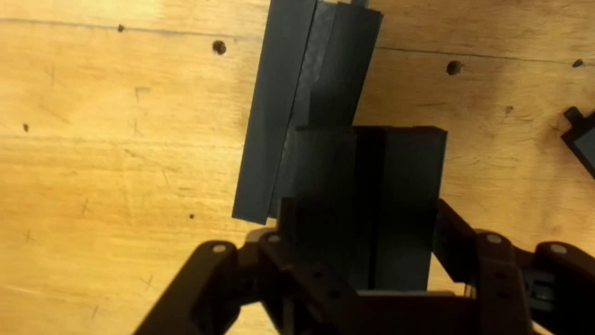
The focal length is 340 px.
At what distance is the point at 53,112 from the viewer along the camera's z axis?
0.262 metres

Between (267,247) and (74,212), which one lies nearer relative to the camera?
(267,247)

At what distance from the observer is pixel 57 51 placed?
24.6cm

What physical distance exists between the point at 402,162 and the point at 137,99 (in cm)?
20.5

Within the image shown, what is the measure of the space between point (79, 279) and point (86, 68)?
0.191m

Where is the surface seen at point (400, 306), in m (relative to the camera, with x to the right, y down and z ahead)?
(0.027, 0.036, 0.091)

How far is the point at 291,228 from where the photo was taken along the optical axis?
0.431 feet

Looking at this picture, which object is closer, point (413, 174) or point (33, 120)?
point (413, 174)

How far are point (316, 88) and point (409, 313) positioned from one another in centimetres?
14.2

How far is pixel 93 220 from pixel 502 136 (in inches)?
13.07

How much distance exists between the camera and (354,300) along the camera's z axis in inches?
3.30

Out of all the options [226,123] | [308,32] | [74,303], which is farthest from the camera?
[74,303]

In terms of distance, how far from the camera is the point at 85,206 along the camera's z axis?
287 mm

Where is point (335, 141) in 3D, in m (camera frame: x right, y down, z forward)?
(0.015, -0.011, 0.137)

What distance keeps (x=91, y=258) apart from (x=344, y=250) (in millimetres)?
261

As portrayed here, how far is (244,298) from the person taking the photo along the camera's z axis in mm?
115

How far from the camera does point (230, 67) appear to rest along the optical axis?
0.242m

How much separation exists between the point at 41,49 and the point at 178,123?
0.109m

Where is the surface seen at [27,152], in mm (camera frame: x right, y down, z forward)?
(-218, -14, 274)

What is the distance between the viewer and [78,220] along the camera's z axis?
0.958 ft

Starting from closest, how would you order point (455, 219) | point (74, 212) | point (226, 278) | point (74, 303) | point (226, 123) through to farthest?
point (226, 278)
point (455, 219)
point (226, 123)
point (74, 212)
point (74, 303)

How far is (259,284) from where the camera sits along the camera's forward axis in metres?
0.115

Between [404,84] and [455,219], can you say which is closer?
[455,219]
